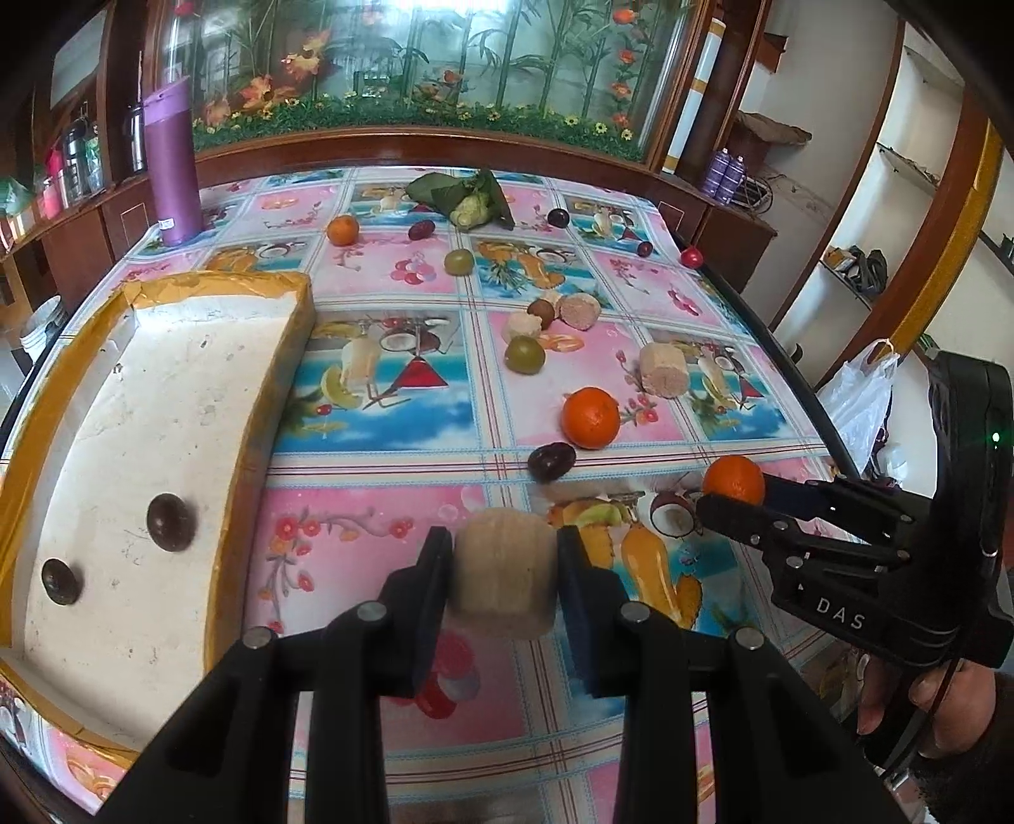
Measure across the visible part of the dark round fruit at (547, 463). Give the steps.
True span ≈ 2.7 cm
Endpoints: (530, 472), (574, 449)
Span in pixels = √((574 - 530)² + (472 - 449)²) = 50 px
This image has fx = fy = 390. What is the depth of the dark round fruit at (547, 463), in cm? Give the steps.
Depth = focal length · true span / span in pixels = 390 · 2.7 / 50 = 21.1 cm
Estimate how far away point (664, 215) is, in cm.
119.2
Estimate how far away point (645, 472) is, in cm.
22.4
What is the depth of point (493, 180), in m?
0.355
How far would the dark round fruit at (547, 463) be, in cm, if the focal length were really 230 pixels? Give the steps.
Depth = focal length · true span / span in pixels = 230 · 2.7 / 50 = 12.4 cm
